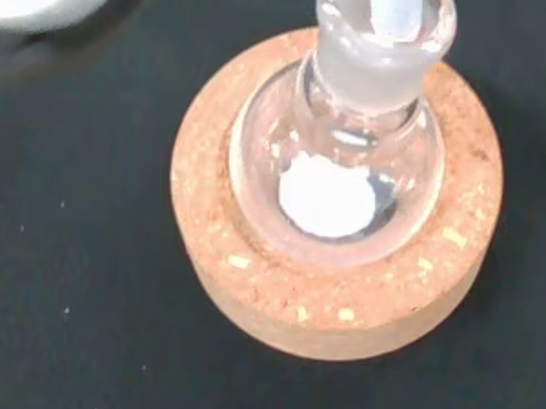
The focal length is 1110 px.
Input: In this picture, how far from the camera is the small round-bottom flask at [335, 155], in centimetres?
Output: 24.6
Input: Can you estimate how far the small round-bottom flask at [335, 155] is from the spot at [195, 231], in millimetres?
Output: 39
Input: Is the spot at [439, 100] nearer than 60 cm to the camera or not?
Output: yes
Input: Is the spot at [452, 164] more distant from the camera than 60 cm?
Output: no
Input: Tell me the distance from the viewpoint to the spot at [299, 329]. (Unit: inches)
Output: 10.0
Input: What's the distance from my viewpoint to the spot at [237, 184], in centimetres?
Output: 26.1
